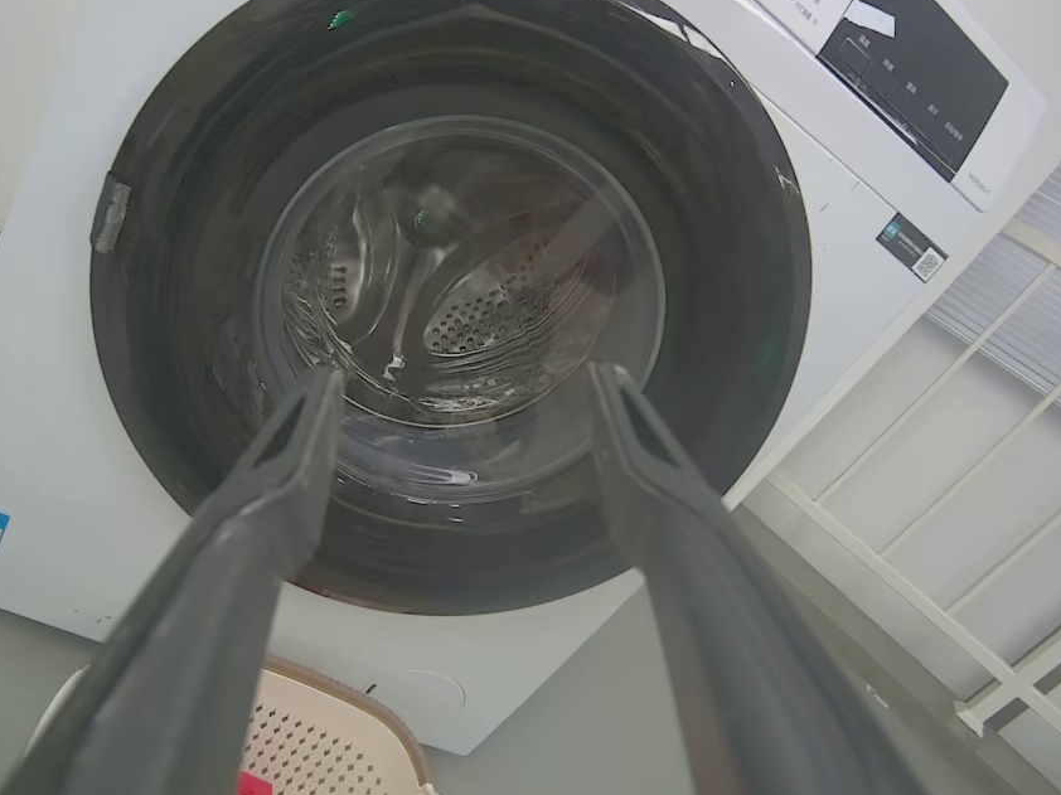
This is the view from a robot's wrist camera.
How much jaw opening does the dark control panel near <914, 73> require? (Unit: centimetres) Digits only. 8.6
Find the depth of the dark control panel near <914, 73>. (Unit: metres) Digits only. 0.424
